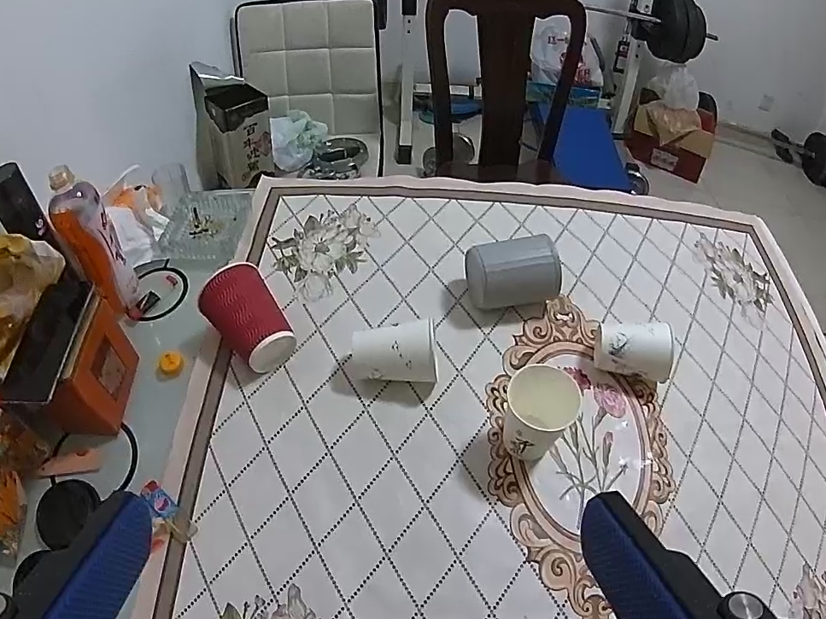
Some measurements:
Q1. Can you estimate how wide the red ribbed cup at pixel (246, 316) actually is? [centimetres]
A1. I'd say 7.4 centimetres.

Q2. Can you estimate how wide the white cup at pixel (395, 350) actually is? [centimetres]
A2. I'd say 5.7 centimetres.

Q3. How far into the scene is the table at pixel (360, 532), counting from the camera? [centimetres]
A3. Estimated at 48.5 centimetres.

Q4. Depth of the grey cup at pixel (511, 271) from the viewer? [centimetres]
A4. I'd estimate 58.7 centimetres.

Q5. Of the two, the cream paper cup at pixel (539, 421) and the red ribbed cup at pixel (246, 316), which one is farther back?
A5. The red ribbed cup is further.

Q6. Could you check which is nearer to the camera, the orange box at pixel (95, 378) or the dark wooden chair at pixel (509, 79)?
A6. The orange box is the nearer one.

